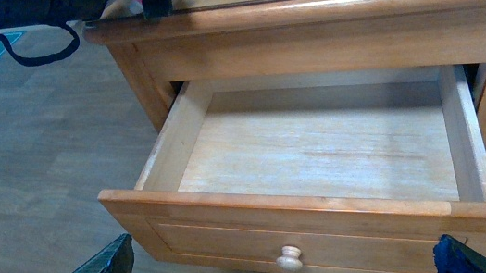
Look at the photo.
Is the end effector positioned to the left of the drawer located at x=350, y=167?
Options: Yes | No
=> Yes
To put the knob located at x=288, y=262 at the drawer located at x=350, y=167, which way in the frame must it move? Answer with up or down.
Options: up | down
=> up
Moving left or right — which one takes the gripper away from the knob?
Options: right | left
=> left
